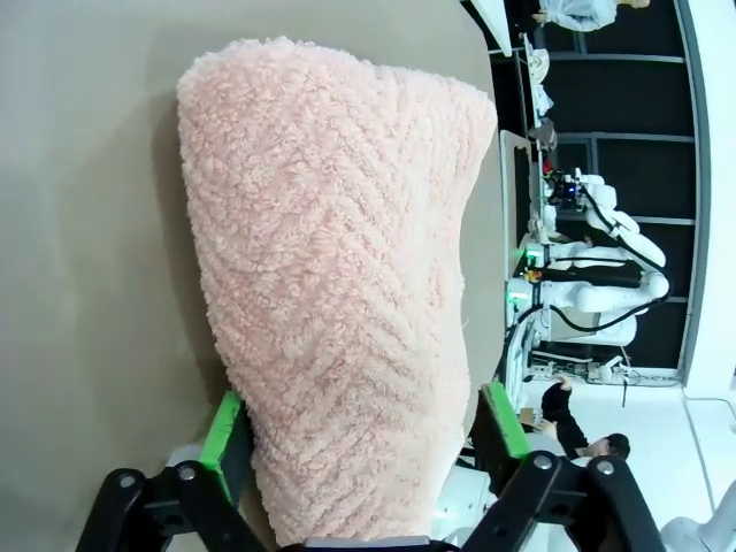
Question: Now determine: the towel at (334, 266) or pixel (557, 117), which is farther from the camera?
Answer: Pixel (557, 117)

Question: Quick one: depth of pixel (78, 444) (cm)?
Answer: 9.5 cm

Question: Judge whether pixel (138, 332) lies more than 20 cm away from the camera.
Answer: No

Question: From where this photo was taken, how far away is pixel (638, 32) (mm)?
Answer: 3206 mm

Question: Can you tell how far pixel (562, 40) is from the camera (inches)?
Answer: 144.5 in

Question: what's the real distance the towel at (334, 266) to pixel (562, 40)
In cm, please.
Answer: 491.8 cm

